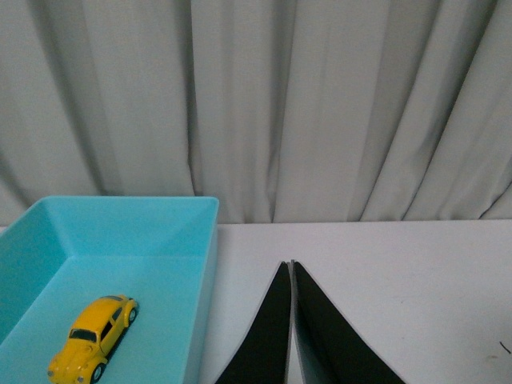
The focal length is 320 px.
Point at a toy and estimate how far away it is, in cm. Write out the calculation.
Location: (97, 331)
Edges: (71, 328), (112, 352)
Apparent size = √((112 - 71)² + (352 - 328)²) = 48 px
Actual size ≈ 4.8 cm
Distance from the camera = focal length × actual size / apparent size = 320 × 4.8 / 48 = 32.0 cm
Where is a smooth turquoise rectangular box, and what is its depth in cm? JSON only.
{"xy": [74, 251], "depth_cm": 46.2}
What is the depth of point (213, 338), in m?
0.355
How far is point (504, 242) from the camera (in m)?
0.508
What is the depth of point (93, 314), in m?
0.321
